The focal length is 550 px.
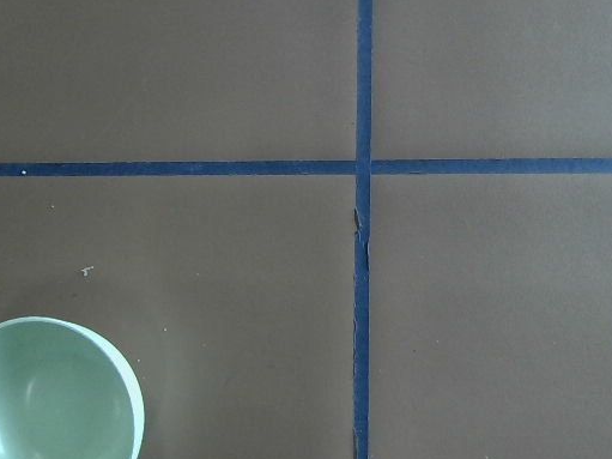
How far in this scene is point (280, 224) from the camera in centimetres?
39.0

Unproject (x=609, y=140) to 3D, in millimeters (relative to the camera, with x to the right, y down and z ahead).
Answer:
(202, -59, 372)

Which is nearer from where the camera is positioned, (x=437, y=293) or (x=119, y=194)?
(x=437, y=293)

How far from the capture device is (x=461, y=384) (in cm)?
37.1

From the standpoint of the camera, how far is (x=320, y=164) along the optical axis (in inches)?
15.35

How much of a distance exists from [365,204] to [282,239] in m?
0.063

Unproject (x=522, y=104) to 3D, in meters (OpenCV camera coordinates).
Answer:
(0.147, -0.085, 0.379)

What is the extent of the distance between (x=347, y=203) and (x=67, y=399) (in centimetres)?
24.2

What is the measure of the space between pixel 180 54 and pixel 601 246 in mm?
322

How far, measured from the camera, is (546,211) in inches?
14.68

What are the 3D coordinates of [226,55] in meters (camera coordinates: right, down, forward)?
(-0.058, -0.127, 0.401)

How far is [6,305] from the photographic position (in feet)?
1.337

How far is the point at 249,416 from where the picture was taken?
1.260 feet

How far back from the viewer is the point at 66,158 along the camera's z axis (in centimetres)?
40.9

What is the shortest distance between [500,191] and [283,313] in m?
0.170

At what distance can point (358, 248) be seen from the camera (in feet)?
1.259

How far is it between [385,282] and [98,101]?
0.248 meters

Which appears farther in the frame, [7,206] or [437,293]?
[7,206]

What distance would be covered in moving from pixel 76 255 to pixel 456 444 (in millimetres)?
297

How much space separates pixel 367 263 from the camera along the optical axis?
383mm
